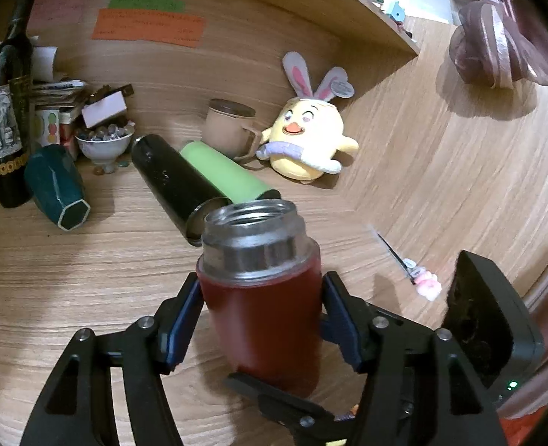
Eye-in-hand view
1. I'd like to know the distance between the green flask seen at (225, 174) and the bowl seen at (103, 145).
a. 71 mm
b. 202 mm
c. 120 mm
b
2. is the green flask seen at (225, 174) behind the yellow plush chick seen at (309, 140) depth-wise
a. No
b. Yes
a
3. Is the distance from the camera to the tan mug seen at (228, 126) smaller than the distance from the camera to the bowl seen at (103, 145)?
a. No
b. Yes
a
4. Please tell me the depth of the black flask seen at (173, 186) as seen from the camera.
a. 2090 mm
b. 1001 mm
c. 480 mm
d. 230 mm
d
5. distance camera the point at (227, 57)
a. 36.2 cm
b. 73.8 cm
a
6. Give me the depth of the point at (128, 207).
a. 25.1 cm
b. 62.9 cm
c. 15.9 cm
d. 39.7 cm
a
